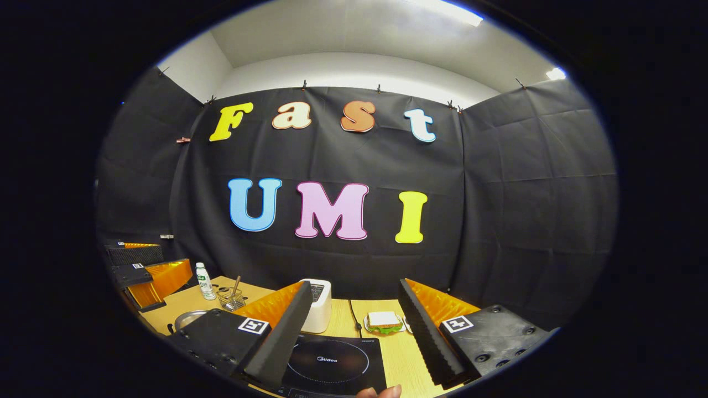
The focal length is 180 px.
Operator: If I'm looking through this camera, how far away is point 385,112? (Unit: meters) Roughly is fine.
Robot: 1.03 meters
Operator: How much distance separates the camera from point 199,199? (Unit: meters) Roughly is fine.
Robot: 0.82 meters
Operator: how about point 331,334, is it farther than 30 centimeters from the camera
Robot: Yes
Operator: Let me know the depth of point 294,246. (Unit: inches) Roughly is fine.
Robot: 35 inches
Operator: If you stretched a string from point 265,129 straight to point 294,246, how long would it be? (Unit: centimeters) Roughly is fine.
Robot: 81 centimeters
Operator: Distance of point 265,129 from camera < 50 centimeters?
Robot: No
